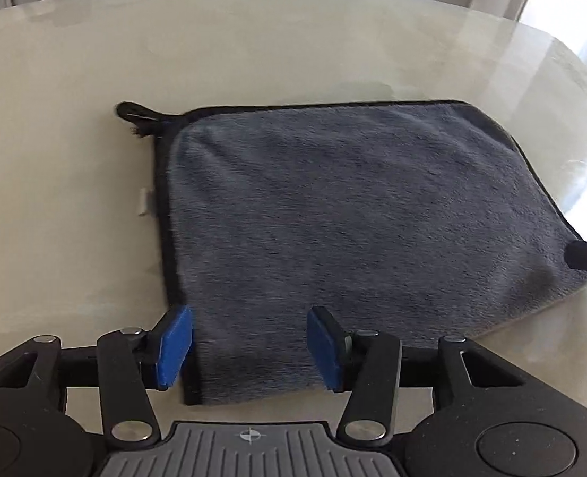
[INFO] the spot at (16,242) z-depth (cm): 18.5
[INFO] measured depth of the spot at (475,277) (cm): 21.2
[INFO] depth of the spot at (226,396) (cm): 15.8
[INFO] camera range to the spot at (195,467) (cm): 5.4
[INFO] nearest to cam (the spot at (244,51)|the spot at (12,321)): spot at (12,321)
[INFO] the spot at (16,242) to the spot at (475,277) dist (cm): 26.3
